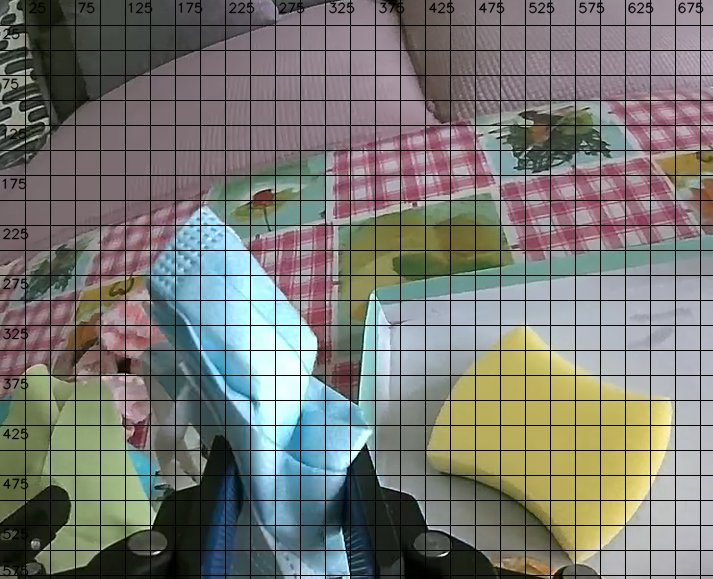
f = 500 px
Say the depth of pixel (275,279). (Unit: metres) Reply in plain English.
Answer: The camera sees pixel (275,279) at a depth of 0.340m.
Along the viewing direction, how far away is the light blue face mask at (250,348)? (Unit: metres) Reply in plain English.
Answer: The light blue face mask at (250,348) sits 0.104m from the camera.
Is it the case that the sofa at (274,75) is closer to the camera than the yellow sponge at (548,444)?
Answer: no
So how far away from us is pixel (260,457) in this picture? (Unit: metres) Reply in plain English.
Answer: Measured from the camera, pixel (260,457) is 0.097m away.
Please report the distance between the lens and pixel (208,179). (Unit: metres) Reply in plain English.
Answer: Relative to the camera, pixel (208,179) sits at a depth of 0.475m.
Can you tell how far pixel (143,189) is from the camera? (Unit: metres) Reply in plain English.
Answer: Relative to the camera, pixel (143,189) sits at a depth of 0.510m.
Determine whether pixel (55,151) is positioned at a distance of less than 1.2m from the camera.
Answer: yes
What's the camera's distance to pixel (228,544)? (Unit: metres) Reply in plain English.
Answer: In camera coordinates, pixel (228,544) has a depth of 0.086m.
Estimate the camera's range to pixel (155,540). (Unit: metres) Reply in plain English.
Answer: The camera is separated from pixel (155,540) by 0.073m.
